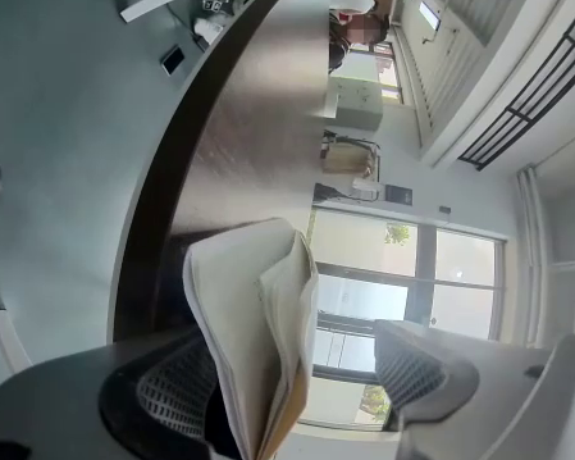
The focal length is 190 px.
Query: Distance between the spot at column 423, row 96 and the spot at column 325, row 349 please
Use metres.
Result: Approximately 5.14 metres.
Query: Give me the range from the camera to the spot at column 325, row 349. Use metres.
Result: I'd say 2.60 metres.
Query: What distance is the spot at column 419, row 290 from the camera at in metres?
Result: Its depth is about 2.62 metres.
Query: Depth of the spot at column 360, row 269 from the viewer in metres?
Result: Depth: 2.83 metres.
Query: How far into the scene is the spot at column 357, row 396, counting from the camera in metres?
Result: 2.31 metres, roughly.
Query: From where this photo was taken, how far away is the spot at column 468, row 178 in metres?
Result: 2.62 metres.
